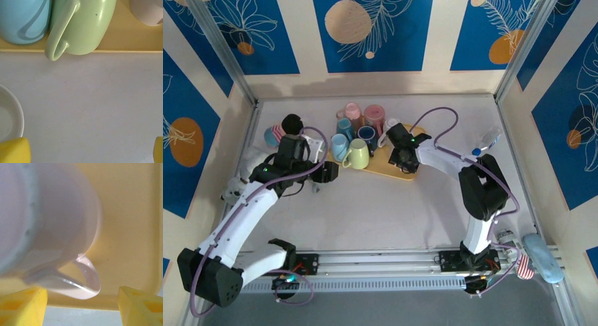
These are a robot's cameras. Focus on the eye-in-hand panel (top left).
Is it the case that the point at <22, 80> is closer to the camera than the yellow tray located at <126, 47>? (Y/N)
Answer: Y
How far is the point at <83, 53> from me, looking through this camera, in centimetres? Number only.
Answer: 28.0
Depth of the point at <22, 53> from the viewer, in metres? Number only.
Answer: 0.277
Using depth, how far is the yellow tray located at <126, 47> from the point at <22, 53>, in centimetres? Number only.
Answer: 17.0
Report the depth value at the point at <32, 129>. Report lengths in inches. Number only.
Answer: 10.3
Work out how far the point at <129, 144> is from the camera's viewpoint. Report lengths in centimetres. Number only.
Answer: 29.1
